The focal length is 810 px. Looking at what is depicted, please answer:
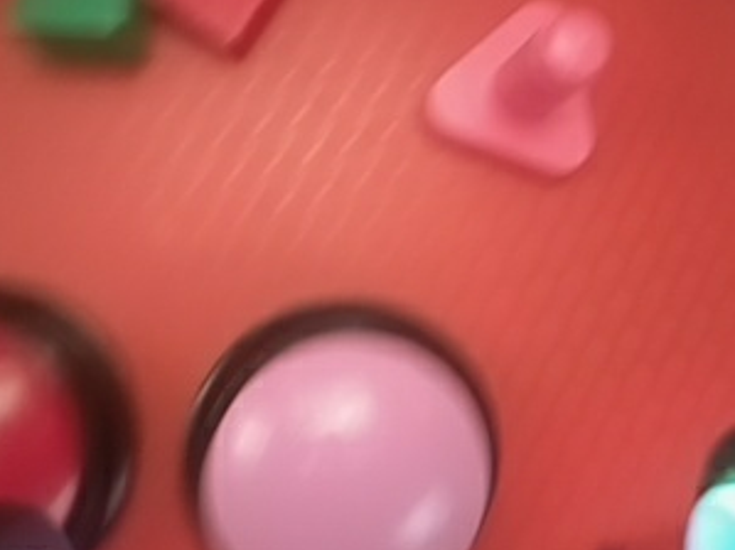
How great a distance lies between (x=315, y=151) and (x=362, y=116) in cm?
1.7

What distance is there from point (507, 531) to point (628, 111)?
0.430ft

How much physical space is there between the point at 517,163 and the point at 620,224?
37 mm

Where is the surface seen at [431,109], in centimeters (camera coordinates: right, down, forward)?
(1.8, -4.7, 23.0)

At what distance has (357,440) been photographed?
0.203 metres

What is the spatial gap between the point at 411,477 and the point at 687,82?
0.479 ft

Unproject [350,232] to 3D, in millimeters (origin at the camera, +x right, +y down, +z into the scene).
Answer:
(-5, -12, 235)

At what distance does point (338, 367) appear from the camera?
20.5 cm

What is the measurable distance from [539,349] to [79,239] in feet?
0.445

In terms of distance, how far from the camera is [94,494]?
21.5 cm

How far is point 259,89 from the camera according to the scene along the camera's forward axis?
0.767 feet

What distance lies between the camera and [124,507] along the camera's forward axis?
0.746ft

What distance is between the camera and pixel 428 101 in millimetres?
231

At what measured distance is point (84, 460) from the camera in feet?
0.695

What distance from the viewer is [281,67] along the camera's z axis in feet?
0.769

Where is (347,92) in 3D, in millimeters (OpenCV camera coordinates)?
(-6, -53, 236)

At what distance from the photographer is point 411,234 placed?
237 mm

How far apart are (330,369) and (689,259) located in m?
0.118
